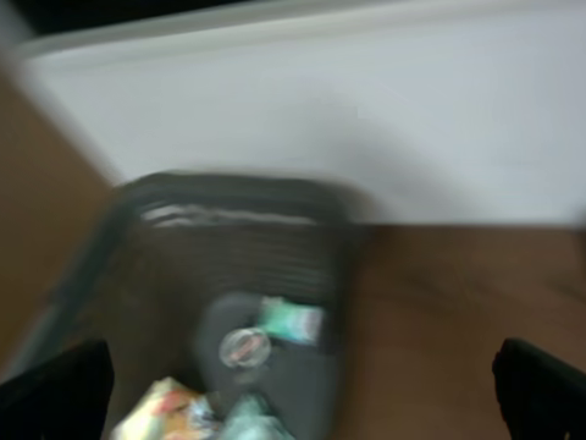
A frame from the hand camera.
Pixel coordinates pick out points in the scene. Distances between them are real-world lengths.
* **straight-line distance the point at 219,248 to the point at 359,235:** 9.8 in
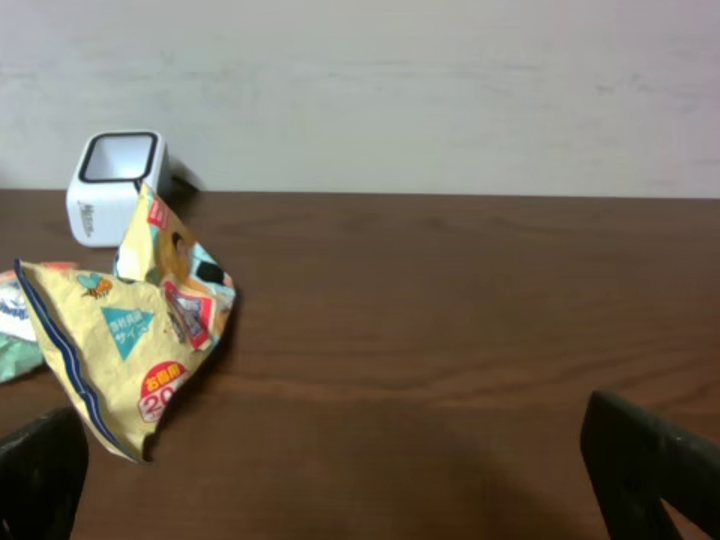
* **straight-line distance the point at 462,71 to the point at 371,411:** 15.1 in
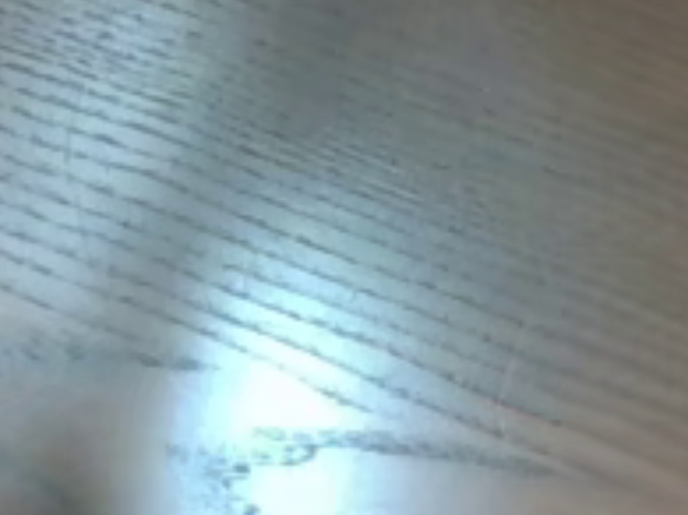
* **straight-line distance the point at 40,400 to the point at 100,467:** 1.1 in
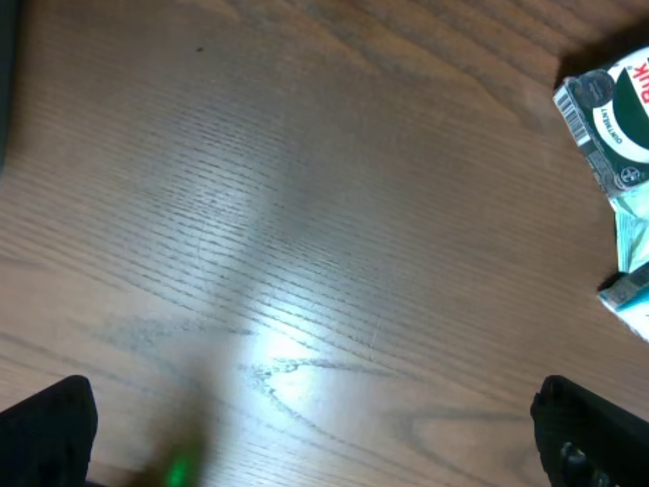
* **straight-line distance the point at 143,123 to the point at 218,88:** 1.9 in
